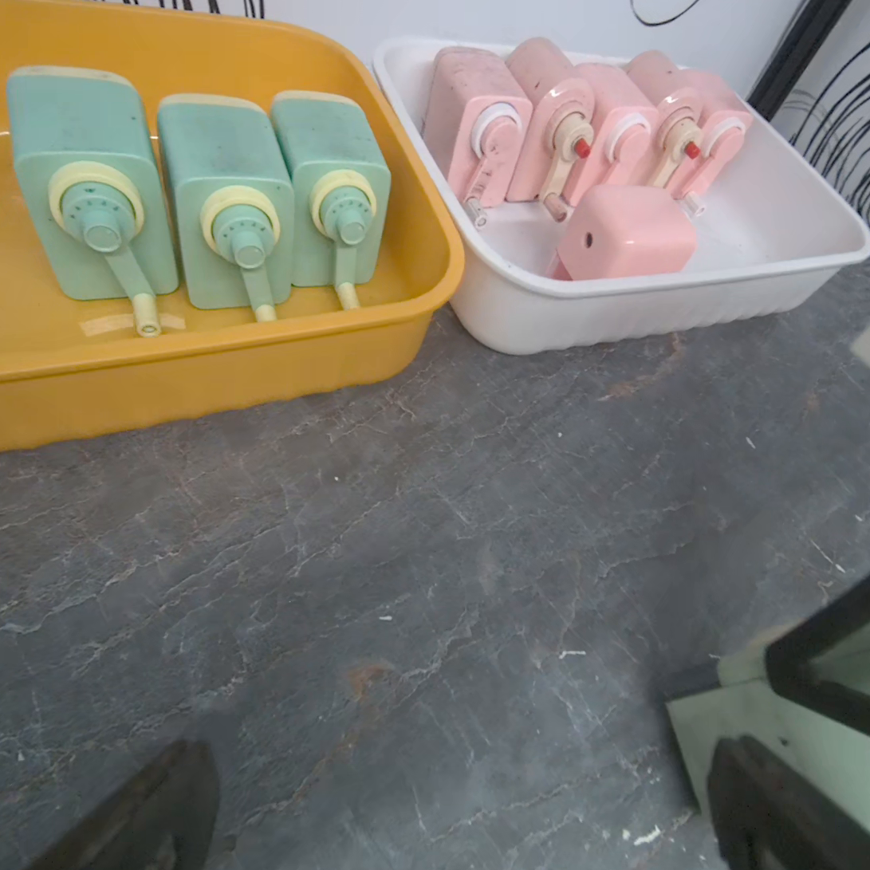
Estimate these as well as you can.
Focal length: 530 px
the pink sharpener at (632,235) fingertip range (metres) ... 0.29
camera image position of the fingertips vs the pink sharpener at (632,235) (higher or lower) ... lower
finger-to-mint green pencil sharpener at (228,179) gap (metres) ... 0.25
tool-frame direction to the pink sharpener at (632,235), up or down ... up
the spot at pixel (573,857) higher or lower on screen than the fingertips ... lower
